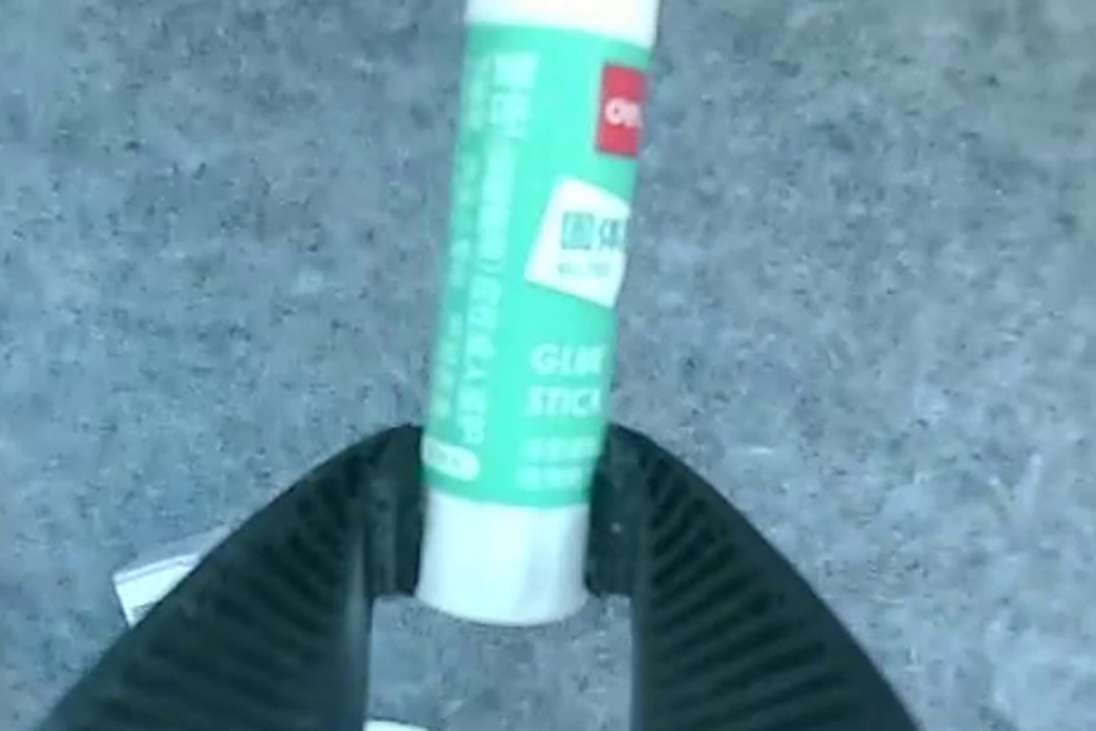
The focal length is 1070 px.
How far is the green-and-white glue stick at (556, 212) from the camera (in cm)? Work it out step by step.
Actual size: about 2.0 cm
Edge pixels: (452, 202), (629, 220)
Size in pixels = sqrt((629 - 452)^2 + (220 - 202)^2) = 178 px
Depth = focal length * actual size / size in pixels = 1070 * 2.0 / 178 = 12.0 cm
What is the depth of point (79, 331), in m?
0.195
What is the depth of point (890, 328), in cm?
17.8
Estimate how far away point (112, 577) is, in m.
0.199
